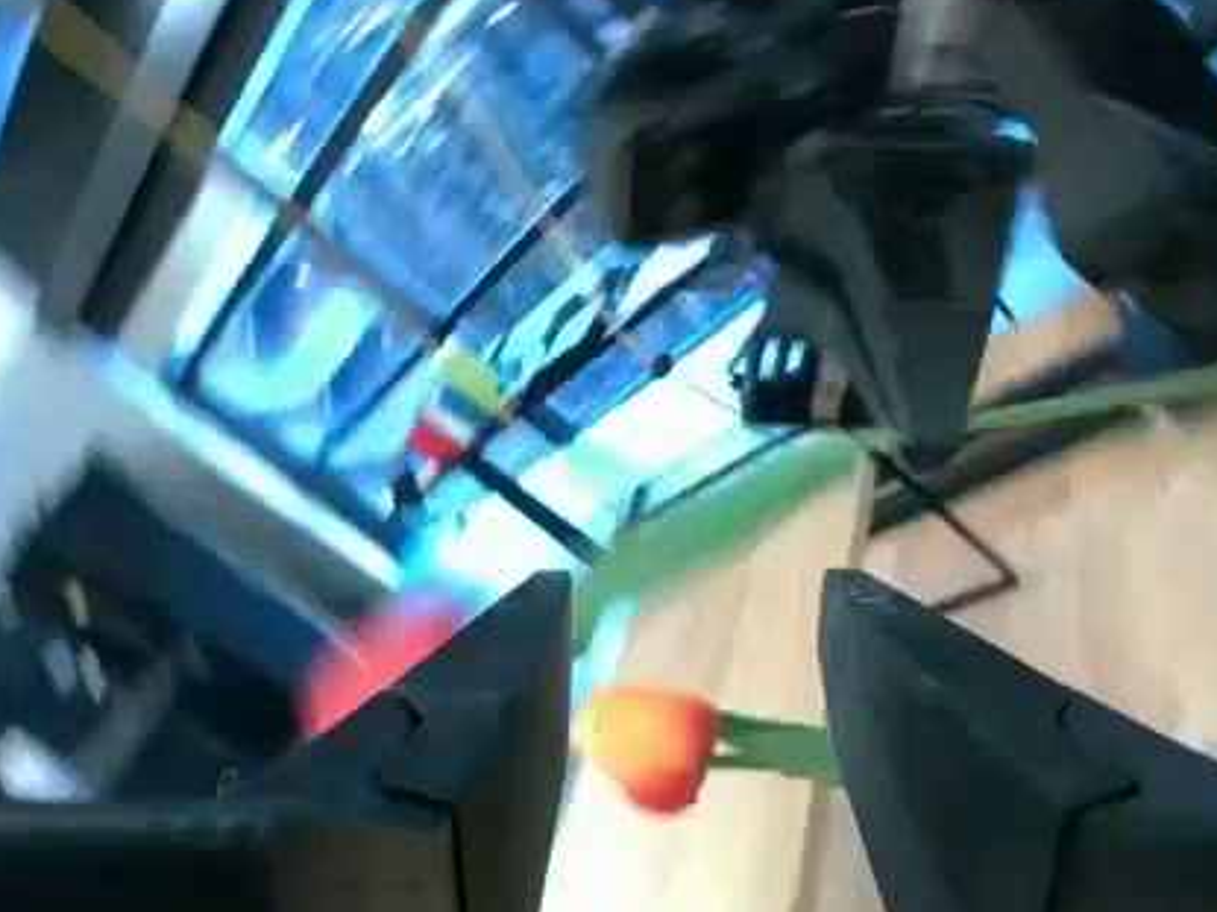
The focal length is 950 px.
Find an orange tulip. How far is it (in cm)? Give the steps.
Position in the image: (646, 728)
Edges: (630, 796), (656, 691)
Size in the image = sqrt((656 - 630)**2 + (796 - 691)**2) = 108 px
Actual size ~ 3.2 cm
Depth = focal length * actual size / size in the image = 950 * 3.2 / 108 = 28.1 cm
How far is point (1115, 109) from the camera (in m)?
0.51
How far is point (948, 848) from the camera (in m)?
0.07
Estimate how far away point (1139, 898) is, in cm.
5.1
